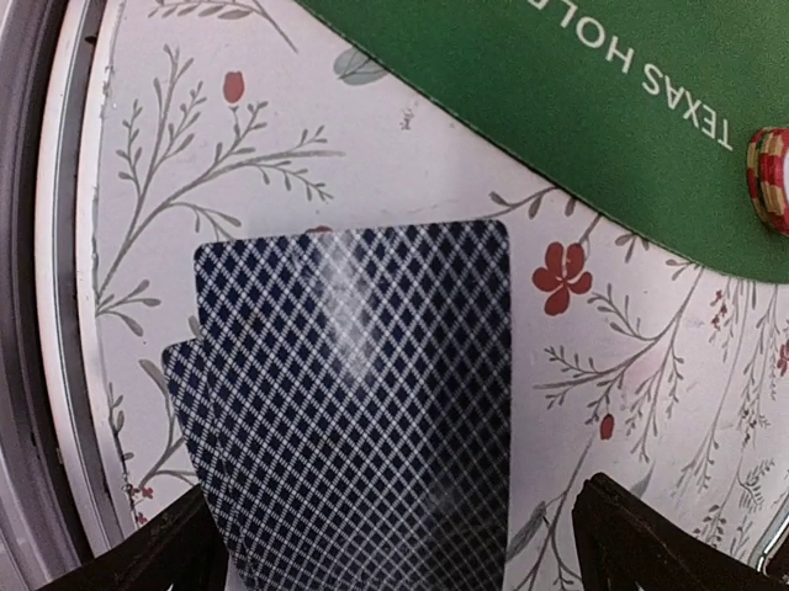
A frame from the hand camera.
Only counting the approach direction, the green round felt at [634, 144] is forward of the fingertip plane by 4.5 cm.
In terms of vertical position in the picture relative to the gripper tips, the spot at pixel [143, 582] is further down.
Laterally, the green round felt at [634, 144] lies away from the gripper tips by 6.5 cm to the right.
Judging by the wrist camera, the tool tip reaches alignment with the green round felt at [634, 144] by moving up.
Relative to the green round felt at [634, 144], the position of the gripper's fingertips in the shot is lower.
